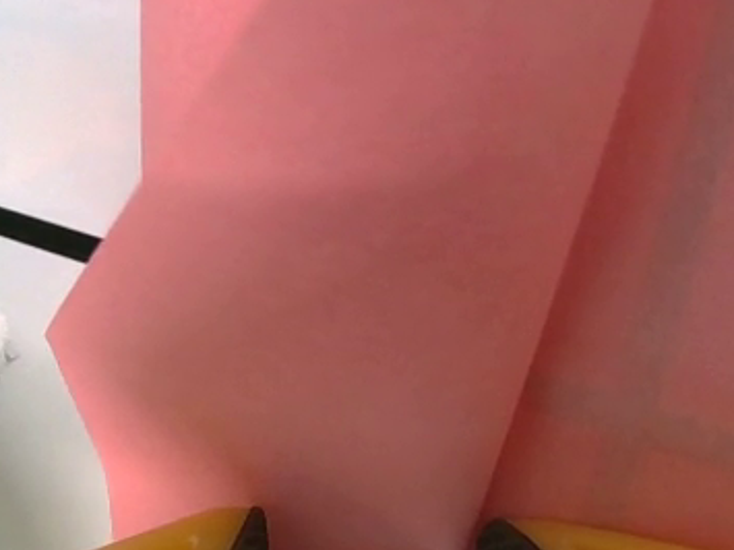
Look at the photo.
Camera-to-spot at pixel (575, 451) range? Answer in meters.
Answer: 0.080 metres
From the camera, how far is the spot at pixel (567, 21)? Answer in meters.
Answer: 0.066 metres
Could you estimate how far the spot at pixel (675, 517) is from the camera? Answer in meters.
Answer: 0.078 metres
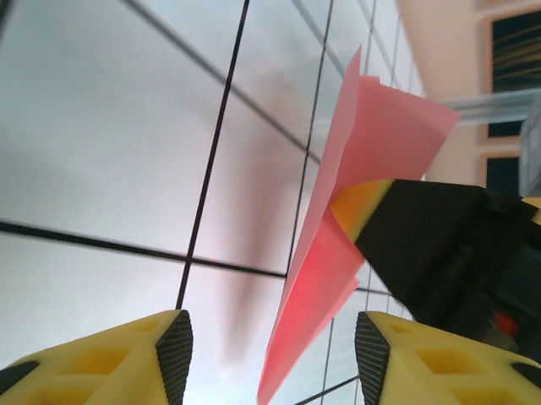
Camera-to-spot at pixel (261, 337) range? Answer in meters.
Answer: 0.226 metres
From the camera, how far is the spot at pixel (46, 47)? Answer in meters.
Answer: 0.114 metres
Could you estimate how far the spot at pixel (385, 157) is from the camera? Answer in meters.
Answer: 0.185 metres
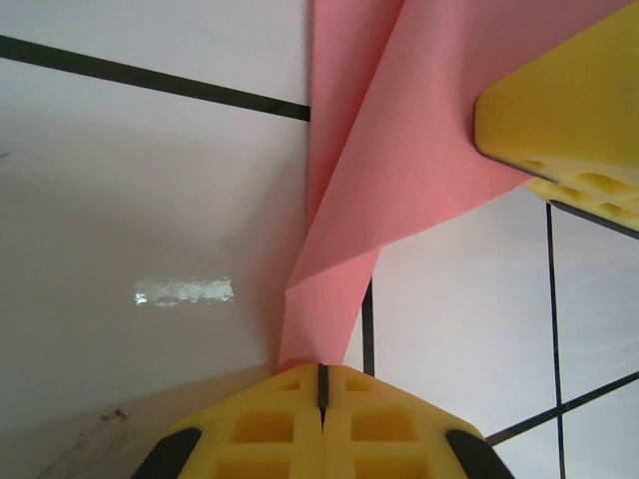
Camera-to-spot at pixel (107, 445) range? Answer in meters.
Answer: 0.072 metres
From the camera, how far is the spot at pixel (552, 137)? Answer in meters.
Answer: 0.083 metres
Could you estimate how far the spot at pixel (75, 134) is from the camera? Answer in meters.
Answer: 0.072 metres
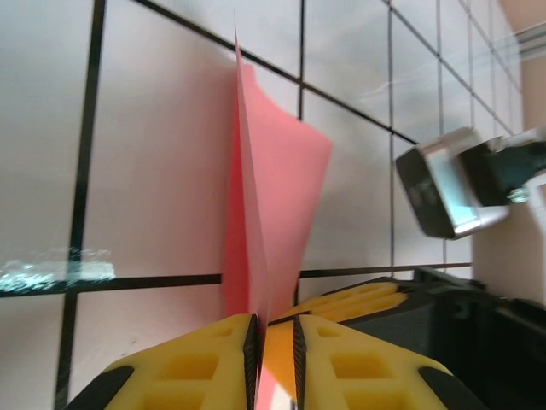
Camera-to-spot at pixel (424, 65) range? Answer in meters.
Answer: 0.299 metres
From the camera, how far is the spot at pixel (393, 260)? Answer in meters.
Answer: 0.238 metres
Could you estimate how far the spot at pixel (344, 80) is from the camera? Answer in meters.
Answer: 0.208 metres
